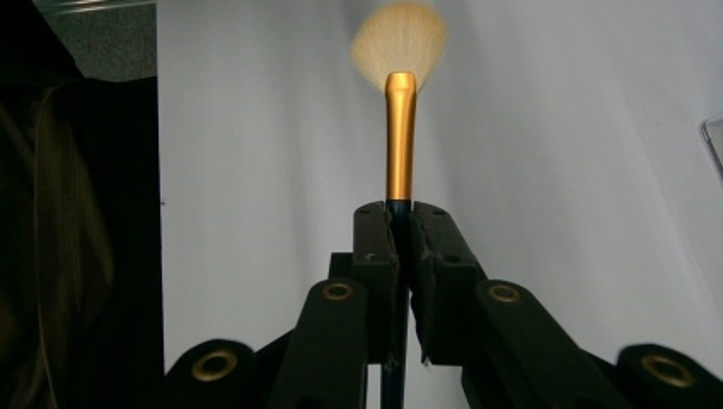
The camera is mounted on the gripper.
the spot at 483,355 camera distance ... 7 cm
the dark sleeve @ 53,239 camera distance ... 29 cm
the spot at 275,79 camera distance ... 24 cm
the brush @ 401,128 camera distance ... 8 cm
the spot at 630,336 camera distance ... 19 cm
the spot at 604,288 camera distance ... 19 cm
